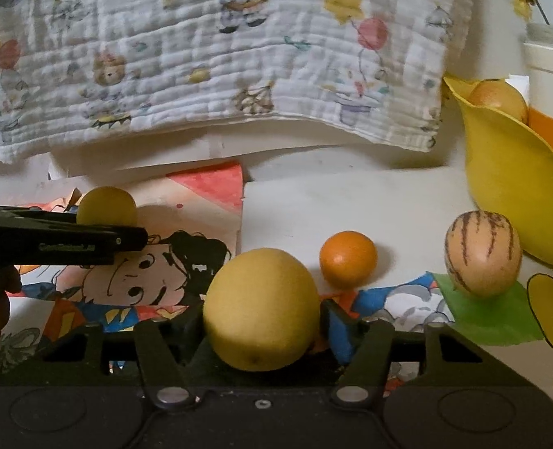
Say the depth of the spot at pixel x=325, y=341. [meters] about 0.149 m
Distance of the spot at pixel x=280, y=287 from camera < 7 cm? no
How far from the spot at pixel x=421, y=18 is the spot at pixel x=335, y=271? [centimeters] about 19.8 cm
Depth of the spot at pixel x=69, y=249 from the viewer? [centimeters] about 14.0 cm
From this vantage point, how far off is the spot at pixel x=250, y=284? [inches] about 4.5 in
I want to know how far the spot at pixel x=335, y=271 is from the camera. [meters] about 0.175 m
